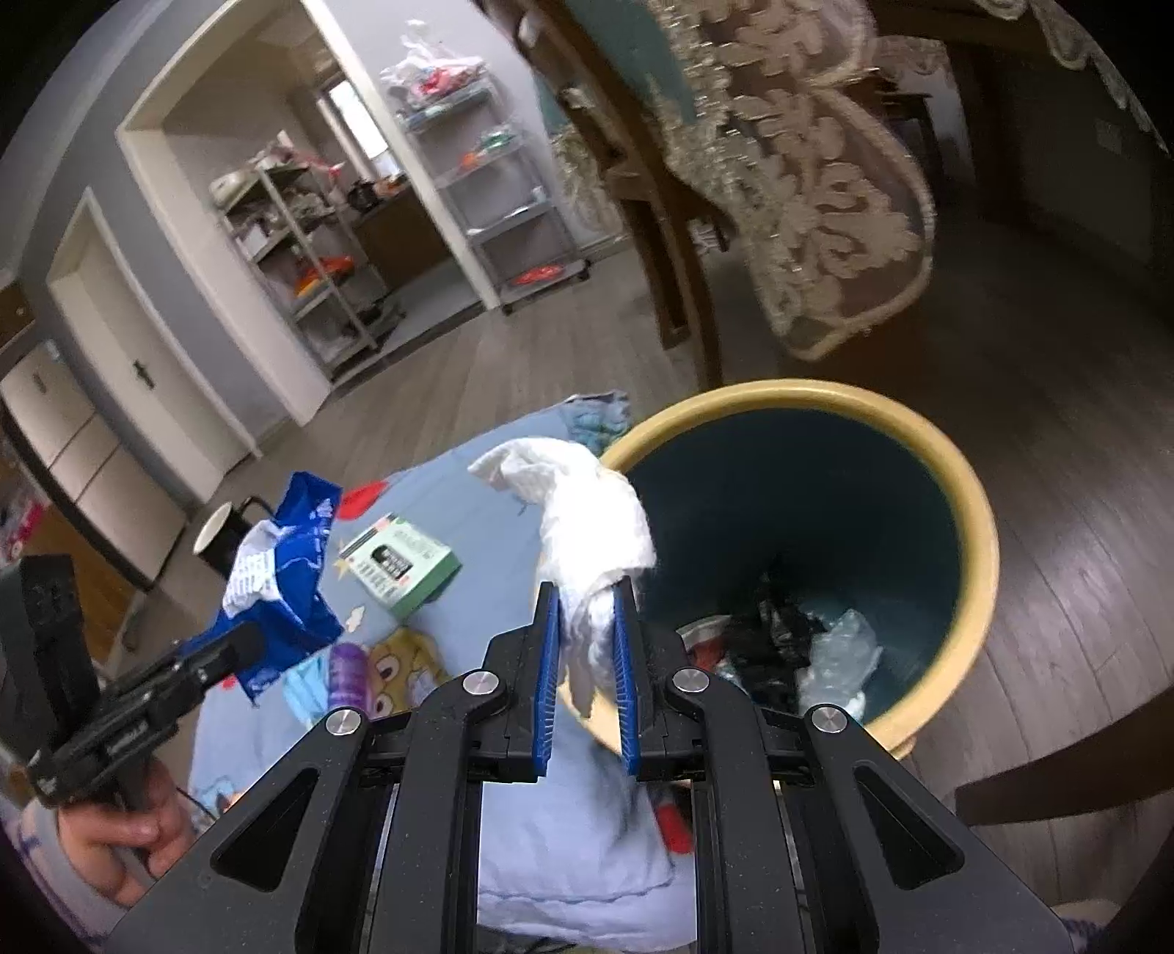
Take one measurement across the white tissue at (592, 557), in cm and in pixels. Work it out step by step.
Real size ~ 3.6 cm
Edge pixels: (544, 580), (649, 532)
Size in the image = sqrt((649 - 544)**2 + (580 - 532)**2) = 115 px
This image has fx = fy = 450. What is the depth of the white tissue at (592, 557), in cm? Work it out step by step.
Distance = focal length * real size / size in the image = 450 * 3.6 / 115 = 14.1 cm
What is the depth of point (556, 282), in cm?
151.5
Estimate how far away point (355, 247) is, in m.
2.213
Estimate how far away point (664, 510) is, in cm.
33.9
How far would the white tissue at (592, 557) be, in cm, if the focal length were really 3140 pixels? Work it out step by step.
Distance = focal length * real size / size in the image = 3140 * 3.6 / 115 = 98.3 cm
